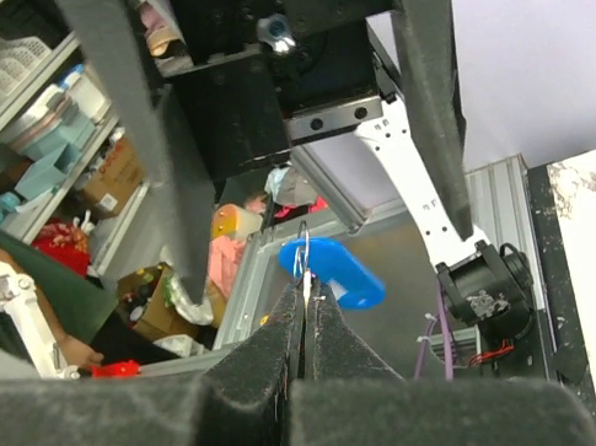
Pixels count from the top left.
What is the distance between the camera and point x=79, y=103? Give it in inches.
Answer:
Around 87.9 in.
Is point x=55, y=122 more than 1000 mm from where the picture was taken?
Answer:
yes
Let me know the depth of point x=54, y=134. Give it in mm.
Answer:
2088 mm, roughly.
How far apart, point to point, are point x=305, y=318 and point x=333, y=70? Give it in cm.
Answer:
12.8 cm or so.
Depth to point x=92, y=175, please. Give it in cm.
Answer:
Approximately 219.3 cm.
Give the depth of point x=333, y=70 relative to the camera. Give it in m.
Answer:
Its depth is about 0.206 m.
